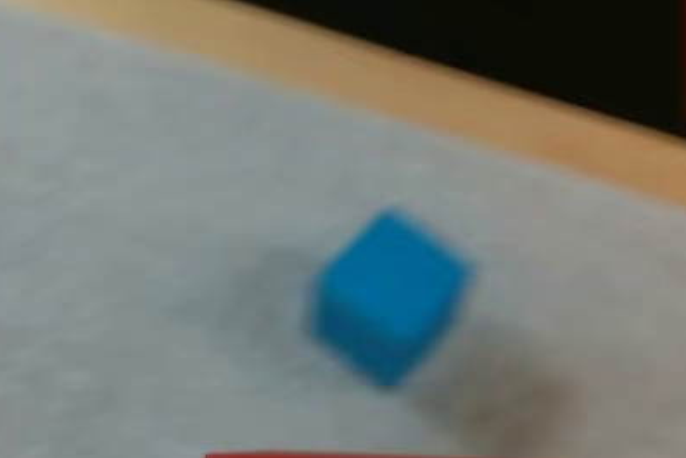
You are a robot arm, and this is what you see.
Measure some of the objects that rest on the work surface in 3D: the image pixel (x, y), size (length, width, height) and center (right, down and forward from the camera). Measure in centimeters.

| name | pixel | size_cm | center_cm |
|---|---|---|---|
| blue cube | [393, 292] | [4.3, 4.2, 4.1] | [1.7, 2.9, 37.3] |

